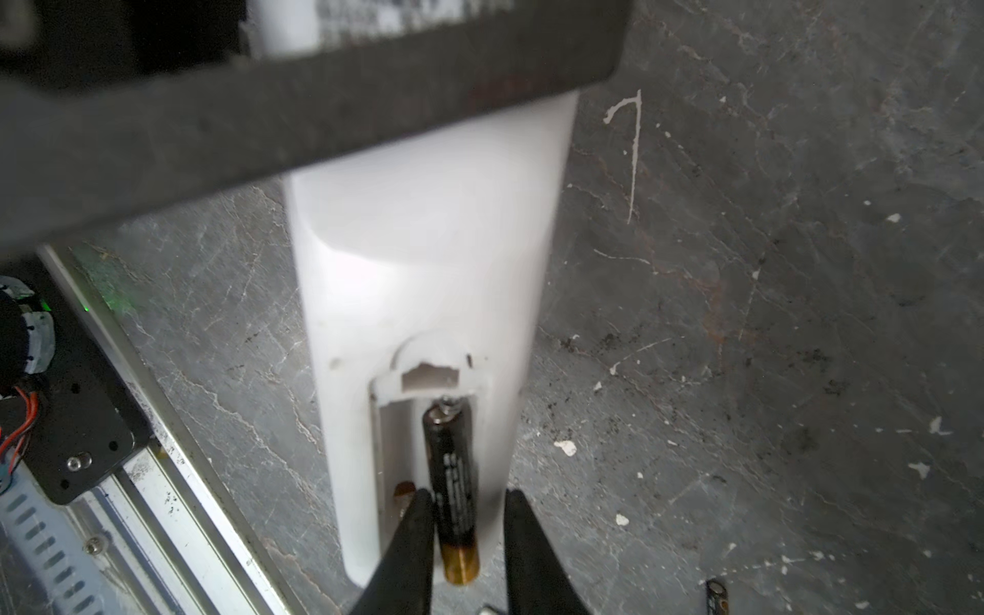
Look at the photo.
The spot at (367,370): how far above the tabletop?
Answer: Around 139 millimeters
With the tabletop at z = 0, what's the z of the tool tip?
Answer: Around 113 millimeters
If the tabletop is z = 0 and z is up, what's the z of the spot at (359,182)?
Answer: Around 152 millimeters
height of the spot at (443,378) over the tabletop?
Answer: Around 131 millimeters
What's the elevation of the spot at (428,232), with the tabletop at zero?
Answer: Around 147 millimeters
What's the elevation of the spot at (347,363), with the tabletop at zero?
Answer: Around 140 millimeters
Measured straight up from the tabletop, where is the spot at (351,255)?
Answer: Around 148 millimeters
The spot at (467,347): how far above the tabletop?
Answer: Around 135 millimeters
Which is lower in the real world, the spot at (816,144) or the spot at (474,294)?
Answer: The spot at (816,144)
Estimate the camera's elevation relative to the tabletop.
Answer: Around 205 millimeters
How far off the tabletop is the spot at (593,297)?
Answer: Around 0 millimeters
